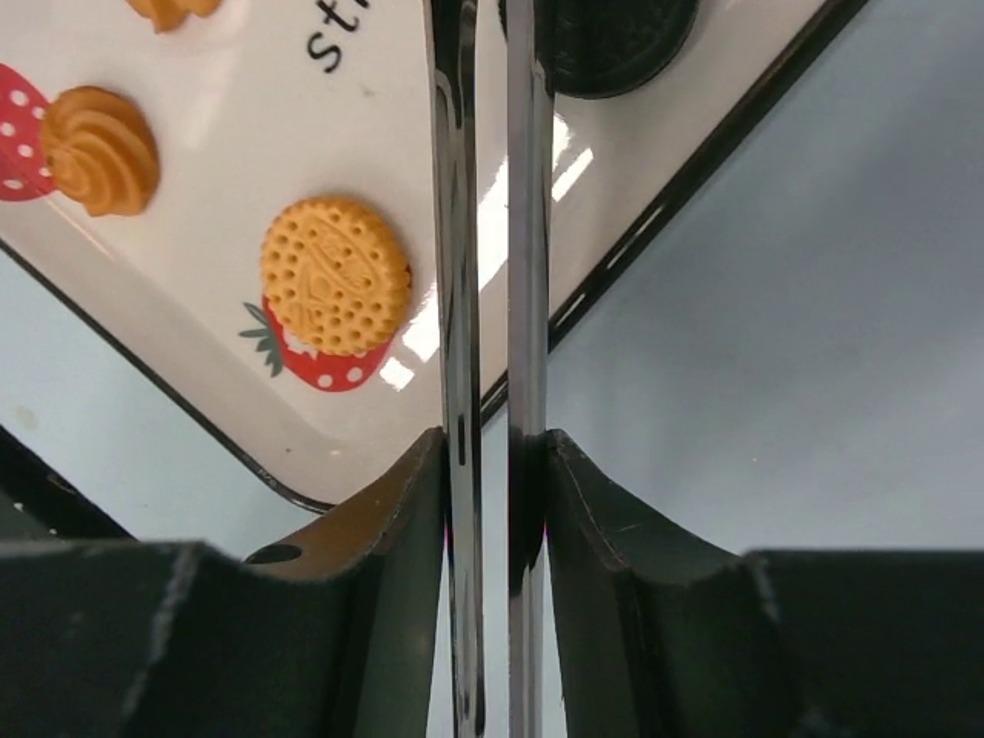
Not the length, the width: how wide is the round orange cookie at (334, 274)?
around 4.8cm
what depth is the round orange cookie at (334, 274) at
around 17.9cm
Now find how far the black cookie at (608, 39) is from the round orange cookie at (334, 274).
around 9.7cm
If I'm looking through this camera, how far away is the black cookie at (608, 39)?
around 13.6cm
